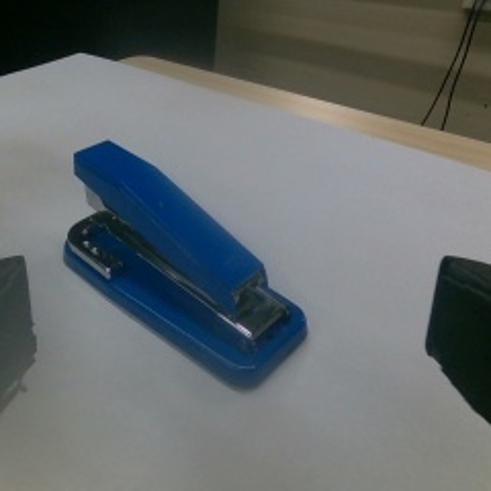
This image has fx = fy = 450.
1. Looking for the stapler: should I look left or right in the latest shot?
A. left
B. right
A
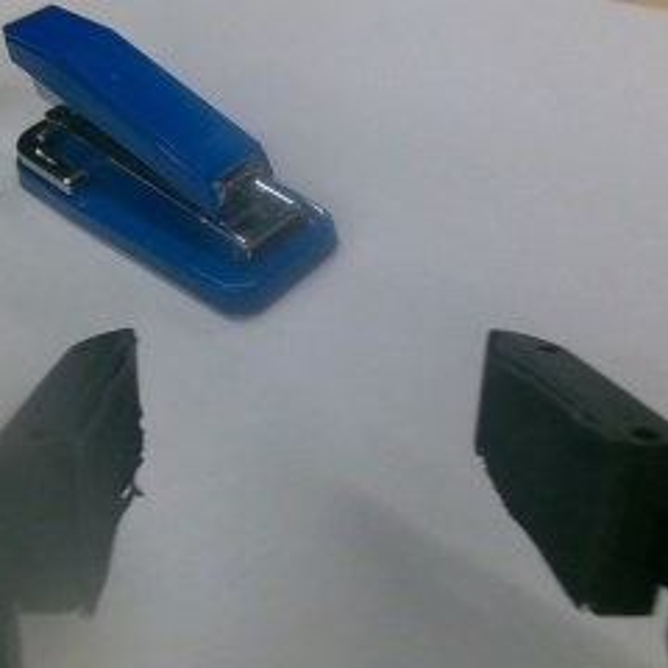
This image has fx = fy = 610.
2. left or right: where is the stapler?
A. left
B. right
A
